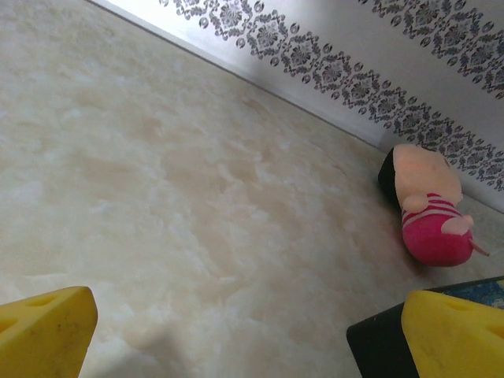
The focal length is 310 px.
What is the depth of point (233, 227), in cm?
29.6
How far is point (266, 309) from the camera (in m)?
0.260
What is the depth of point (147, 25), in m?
0.444
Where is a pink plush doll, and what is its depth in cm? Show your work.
Position in the image: (417, 179)
Edge pixels: (405, 145), (450, 265)
Apparent size = √((450 − 405)² + (265 − 145)²) = 128 px
True size ≈ 16.8 cm
Distance from the camera = focal length × true size ÷ apparent size = 310 × 16.8 ÷ 128 = 40.7 cm
